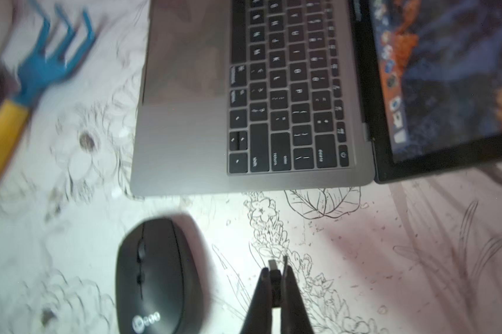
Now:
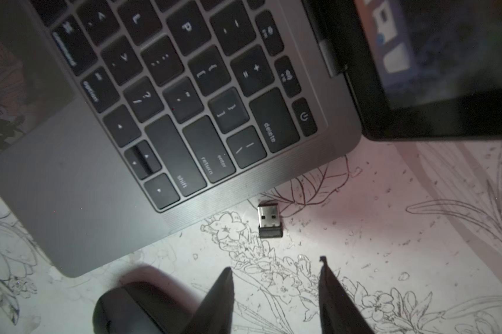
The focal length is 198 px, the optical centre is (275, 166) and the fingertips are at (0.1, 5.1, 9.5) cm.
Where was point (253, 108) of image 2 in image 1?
[316, 139]
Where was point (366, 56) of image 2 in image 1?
[385, 134]
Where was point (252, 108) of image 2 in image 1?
[316, 139]
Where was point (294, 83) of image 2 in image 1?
[343, 136]
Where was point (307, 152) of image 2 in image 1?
[338, 175]
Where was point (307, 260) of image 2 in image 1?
[310, 261]
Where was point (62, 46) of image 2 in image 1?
[232, 73]
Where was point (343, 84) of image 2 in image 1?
[370, 147]
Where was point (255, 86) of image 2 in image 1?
[322, 129]
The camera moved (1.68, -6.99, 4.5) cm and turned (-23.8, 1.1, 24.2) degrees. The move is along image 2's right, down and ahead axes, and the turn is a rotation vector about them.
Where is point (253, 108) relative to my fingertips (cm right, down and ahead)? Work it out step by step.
In image 1: (316, 139)
Lens distortion: small
With the camera's turn undone = (316, 139) rotated by (23.8, -1.1, -24.2) degrees = (282, 30)
Disparity in y = 30 - 108 = -78 px
Pixels from centre = 30 - 166 = -136 px
Depth = (focal length · move down - pixels from centre · move ahead) / disparity = (198 · (-6.99) - (-136) · 4.5) / (-78) = (-1384.02 - (-612)) / (-78) = -772.02 / (-78) = 9.9 cm
Right of the camera ≈ -1.1 cm
Down from the camera ≈ -2.7 cm
From the fingertips = (right, down, depth) - fingertips = (-1.1, -2.7, 9.9) - (0.1, 5.1, 9.5) = (-1.2, -7.8, 0.4) cm
Is that point where the fingertips would close? no
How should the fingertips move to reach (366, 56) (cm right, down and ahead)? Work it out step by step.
In image 1: (385, 134)
Lens distortion: small
With the camera's turn undone = (385, 134) rotated by (23.8, -1.1, -24.2) degrees = (358, -15)
Disparity in y = -15 - 56 = -71 px
Pixels from centre = -15 - 166 = -181 px
Depth = (focal length · move down - pixels from centre · move ahead) / disparity = (198 · (-6.99) - (-181) · 4.5) / (-71) = (-1384.02 - (-814.5)) / (-71) = -569.52 / (-71) = 8.0 cm
Right of the camera ≈ 3.7 cm
Down from the camera ≈ -4.1 cm
From the fingertips = (right, down, depth) - fingertips = (3.7, -4.1, 8.0) - (0.1, 5.1, 9.5) = (3.6, -9.2, -1.5) cm
Is that point where the fingertips would close? no
